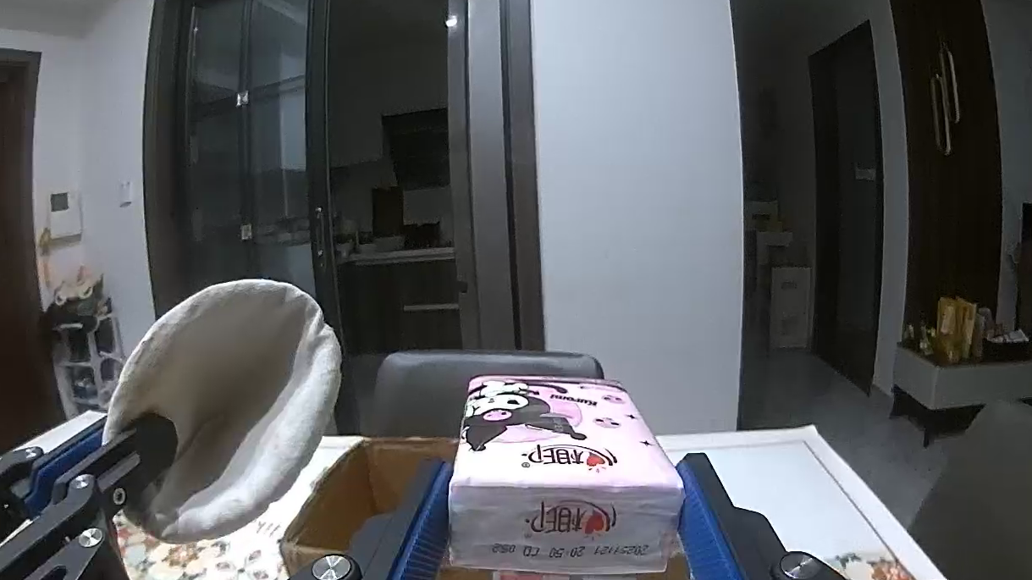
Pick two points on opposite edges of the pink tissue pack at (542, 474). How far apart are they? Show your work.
True size ≈ 4.9 cm
Endpoints: (453, 469), (681, 482)
Size in the image = √((681 − 453)² + (482 − 469)²) = 228 px
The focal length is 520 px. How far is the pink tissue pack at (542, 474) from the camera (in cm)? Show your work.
Distance = focal length × true size / size in the image = 520 × 4.9 / 228 = 11.2 cm
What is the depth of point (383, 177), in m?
3.638
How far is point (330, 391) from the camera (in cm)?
16.5
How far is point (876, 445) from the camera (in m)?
1.996
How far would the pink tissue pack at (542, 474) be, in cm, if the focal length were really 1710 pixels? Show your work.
Distance = focal length × true size / size in the image = 1710 × 4.9 / 228 = 36.8 cm
